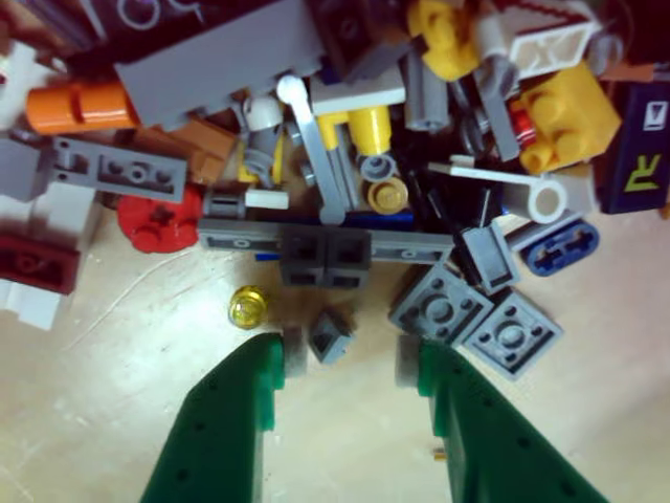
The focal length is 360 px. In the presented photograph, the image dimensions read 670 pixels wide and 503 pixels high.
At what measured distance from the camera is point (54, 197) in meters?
0.053

